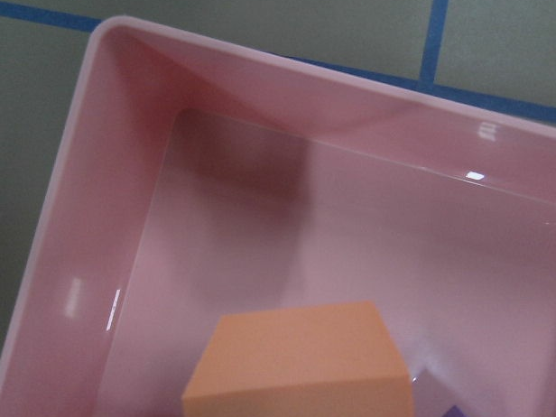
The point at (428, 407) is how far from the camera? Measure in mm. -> 269 mm or so.
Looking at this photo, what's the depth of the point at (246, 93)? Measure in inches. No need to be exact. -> It's roughly 9 in from the lens.
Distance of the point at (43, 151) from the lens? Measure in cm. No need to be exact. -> Around 28 cm.
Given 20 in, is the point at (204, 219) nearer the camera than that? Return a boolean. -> true
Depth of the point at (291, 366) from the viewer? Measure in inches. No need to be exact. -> Looks like 5 in.
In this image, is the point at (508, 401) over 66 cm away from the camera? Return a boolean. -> false
